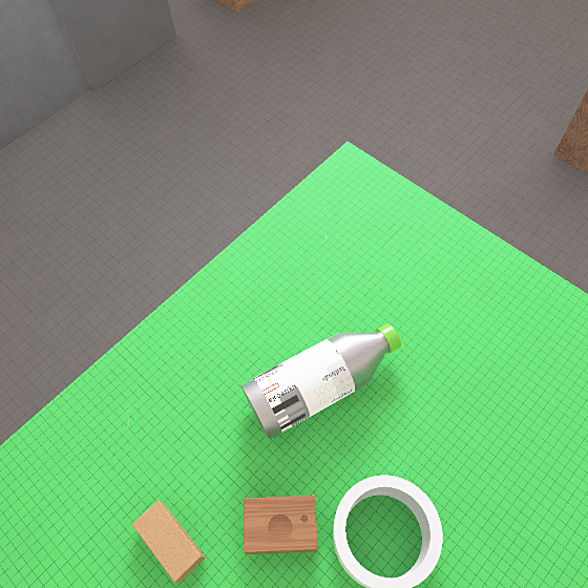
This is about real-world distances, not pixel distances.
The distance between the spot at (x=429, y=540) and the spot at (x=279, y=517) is 5in.
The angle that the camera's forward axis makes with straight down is 29 deg.
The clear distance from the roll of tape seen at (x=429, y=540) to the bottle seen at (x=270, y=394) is 3in.
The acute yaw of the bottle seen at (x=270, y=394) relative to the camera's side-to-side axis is 29 deg.
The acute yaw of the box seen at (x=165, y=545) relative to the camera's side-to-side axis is 47 deg.
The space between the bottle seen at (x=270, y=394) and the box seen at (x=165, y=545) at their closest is 5in.
